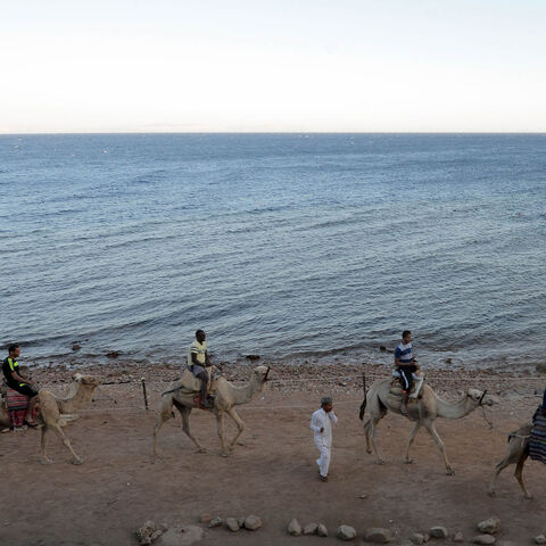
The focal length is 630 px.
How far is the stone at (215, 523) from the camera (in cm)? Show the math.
Edge pixels: (207, 526), (223, 520)
Physical size ≈ 30.6 cm
Size in the image = √((223 − 207)² + (526 − 520)²) = 17 px
Distance = focal length × physical size ÷ size in the image = 630 × 30.6 ÷ 17 = 1134.0 cm
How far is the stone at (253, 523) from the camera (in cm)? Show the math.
Edge pixels: (243, 523), (262, 523)
Physical size ≈ 34.5 cm
Size in the image = 262 − 243 = 19 px
Distance = focal length × physical size ÷ size in the image = 630 × 34.5 ÷ 19 = 1143.9 cm
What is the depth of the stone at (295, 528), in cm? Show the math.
Edge pixels: (294, 518), (294, 536)
Physical size ≈ 31.7 cm
Size in the image = 536 − 518 = 18 px
Distance = focal length × physical size ÷ size in the image = 630 × 31.7 ÷ 18 = 1109.5 cm
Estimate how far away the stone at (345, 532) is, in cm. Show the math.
Edge pixels: (336, 533), (357, 533)
Physical size ≈ 35.7 cm
Size in the image = 357 − 336 = 21 px
Distance = focal length × physical size ÷ size in the image = 630 × 35.7 ÷ 21 = 1071.0 cm
